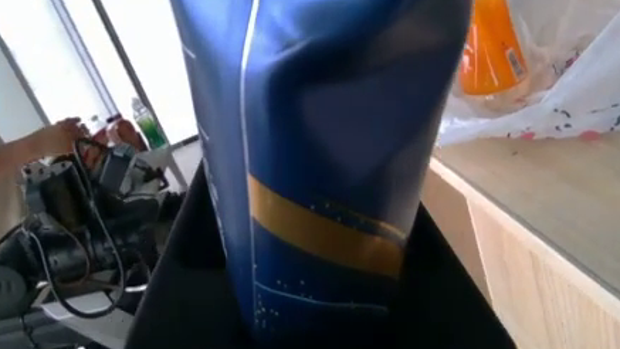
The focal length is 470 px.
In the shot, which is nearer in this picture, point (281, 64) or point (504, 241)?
point (281, 64)

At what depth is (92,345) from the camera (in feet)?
1.535

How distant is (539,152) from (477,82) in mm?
130

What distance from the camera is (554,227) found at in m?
0.347

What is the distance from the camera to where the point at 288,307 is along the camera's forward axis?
6.4 centimetres

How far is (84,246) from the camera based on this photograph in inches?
17.25

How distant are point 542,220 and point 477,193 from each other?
0.214 ft

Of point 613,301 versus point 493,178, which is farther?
point 493,178

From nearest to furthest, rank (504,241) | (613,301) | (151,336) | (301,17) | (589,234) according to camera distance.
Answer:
(301,17), (151,336), (613,301), (589,234), (504,241)

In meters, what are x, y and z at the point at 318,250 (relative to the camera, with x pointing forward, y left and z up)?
(0.059, -0.001, -0.009)

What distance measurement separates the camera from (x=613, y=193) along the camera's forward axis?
0.353 metres

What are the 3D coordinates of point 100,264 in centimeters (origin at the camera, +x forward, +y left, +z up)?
(44.3, 20.8, -9.0)

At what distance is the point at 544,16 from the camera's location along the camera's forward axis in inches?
22.24

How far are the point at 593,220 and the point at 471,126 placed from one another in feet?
0.356

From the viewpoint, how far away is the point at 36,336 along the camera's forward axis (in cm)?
45.4

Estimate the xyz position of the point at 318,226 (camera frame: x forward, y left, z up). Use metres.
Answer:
(0.057, -0.001, -0.006)

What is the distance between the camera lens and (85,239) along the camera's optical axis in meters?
0.439

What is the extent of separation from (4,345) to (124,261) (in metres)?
0.160

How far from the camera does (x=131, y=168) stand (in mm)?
451

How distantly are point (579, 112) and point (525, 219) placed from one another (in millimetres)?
106

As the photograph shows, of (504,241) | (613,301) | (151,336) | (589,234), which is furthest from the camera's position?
(504,241)

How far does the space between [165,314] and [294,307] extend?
0.069ft
